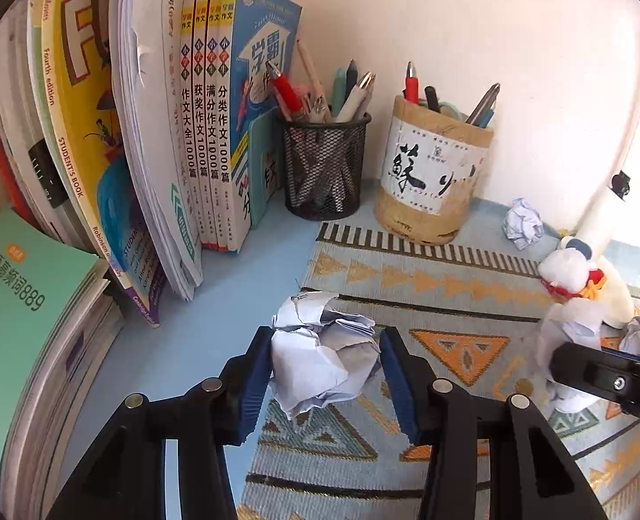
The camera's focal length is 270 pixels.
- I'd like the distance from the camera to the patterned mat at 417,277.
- 0.213 m
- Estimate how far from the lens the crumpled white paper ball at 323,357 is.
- 0.103 m
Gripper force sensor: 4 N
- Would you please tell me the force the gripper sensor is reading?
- The gripper force sensor is reading 4 N.
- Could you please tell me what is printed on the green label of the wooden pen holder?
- The label on the wooden pen holder is actually white, with black writing and drawings on it.
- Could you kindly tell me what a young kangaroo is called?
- A joey
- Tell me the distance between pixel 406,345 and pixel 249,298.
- 0.113 m
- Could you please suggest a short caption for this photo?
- Gripper around crumpled paper on a desk
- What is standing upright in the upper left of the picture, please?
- A row of books
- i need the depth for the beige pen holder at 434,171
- 0.197 m
